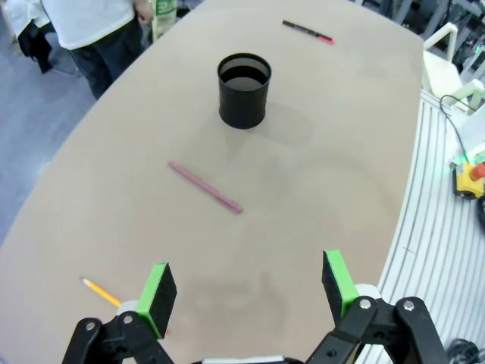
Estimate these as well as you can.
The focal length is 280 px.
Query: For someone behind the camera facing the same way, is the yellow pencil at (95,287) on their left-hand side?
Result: Yes.
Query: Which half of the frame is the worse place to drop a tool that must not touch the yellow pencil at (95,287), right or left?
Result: Left.
